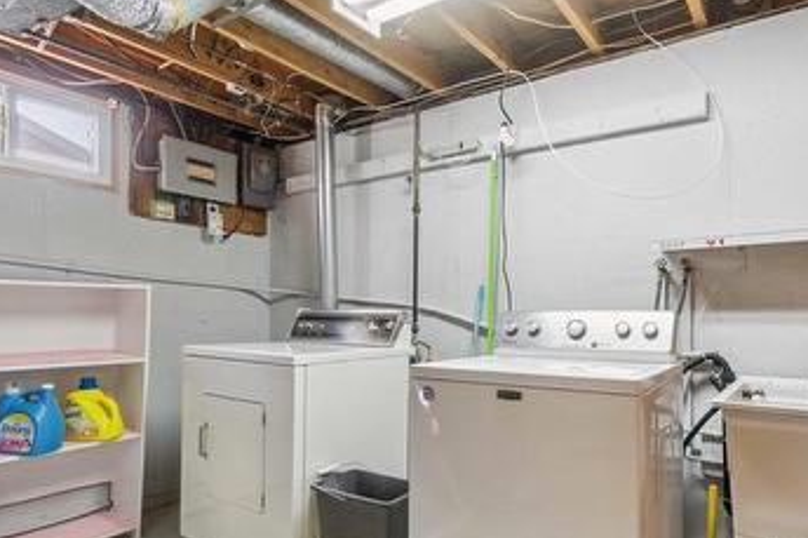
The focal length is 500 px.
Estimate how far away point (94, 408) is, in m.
2.40
